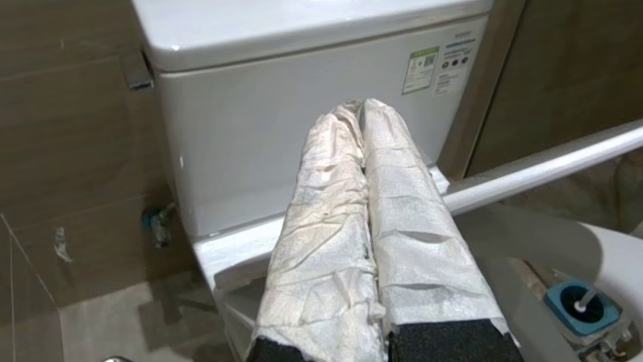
Guess how far pixel (223, 40) is from the lens. Report lengths in centimeters. Number only.
51.1
Which is farther from the spot the photo was taken from, the tank at pixel (273, 111) or pixel (423, 132)?
pixel (423, 132)
What's the depth of pixel (64, 337) in this frame in centimeters? Number only.
106.7
What's the distance to pixel (42, 123) from the camera position in centimeters? Number only.
77.0
